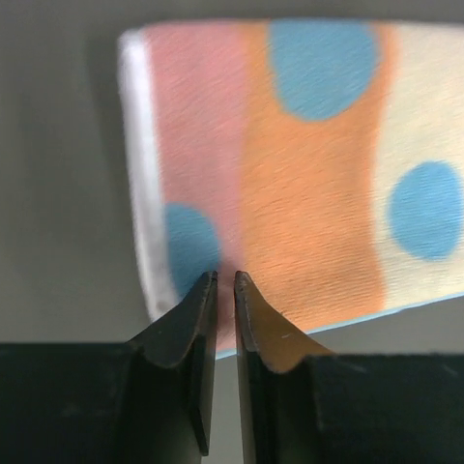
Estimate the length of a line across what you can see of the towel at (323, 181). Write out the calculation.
Real span: about 12.3 cm
Edges: (321, 21), (326, 330)
Span in the image = sqrt((326 - 321)^2 + (330 - 21)^2) = 309 px
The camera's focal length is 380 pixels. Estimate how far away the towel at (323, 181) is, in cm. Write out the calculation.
Distance = focal length * real span / span in the image = 380 * 12.3 / 309 = 15.1 cm
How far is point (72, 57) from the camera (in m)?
0.13
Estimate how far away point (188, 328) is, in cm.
9.0
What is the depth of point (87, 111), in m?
0.14
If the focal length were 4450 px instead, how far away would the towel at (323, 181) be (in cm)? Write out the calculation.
Distance = focal length * real span / span in the image = 4450 * 12.3 / 309 = 177.1 cm
